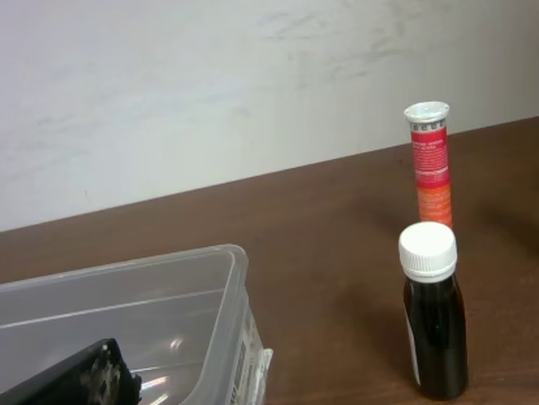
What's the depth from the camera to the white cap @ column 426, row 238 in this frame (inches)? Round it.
Around 9 inches
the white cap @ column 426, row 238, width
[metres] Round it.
Around 0.03 metres
